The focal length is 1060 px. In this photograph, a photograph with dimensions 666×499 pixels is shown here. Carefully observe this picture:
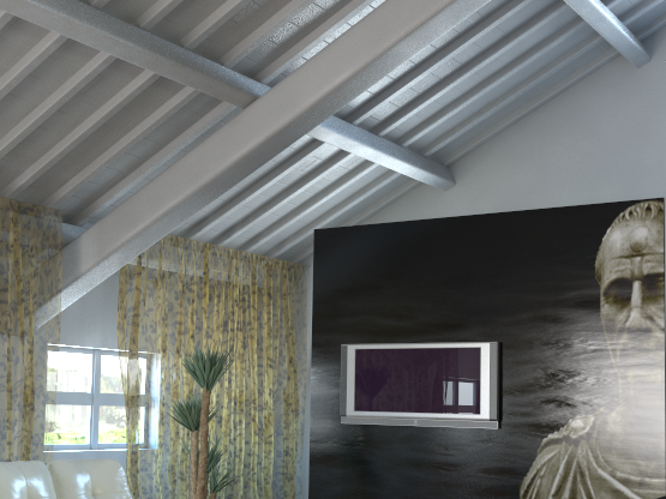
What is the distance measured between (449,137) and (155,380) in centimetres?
664

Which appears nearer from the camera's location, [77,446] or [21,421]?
[77,446]

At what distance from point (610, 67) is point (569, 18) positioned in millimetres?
1024

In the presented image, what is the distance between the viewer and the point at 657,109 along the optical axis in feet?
30.6

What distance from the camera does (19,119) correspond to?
7.05 m

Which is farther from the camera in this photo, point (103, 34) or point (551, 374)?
point (551, 374)

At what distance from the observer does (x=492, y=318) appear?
803 centimetres

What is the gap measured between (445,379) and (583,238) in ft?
4.76

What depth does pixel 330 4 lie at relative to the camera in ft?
23.9

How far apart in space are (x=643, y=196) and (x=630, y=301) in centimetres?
202

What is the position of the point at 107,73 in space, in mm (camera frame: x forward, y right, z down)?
(6990, -1484, -1155)

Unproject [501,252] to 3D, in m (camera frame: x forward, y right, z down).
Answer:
(8.07, 1.25, 0.03)

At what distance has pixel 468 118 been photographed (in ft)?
31.7

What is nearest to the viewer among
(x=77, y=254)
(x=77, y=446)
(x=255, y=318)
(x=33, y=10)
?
(x=33, y=10)

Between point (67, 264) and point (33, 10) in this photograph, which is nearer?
point (33, 10)

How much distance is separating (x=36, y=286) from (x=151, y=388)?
2928 mm

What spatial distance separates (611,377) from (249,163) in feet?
9.64

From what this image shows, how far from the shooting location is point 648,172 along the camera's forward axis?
929 centimetres

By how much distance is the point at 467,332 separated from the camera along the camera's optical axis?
26.6 feet

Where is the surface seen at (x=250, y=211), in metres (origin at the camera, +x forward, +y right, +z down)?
(9.64, -0.75, -0.34)

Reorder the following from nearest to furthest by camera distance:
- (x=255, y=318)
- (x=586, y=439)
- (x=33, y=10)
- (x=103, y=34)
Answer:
1. (x=33, y=10)
2. (x=103, y=34)
3. (x=586, y=439)
4. (x=255, y=318)

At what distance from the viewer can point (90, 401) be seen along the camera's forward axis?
9.54m

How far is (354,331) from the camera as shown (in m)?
8.63
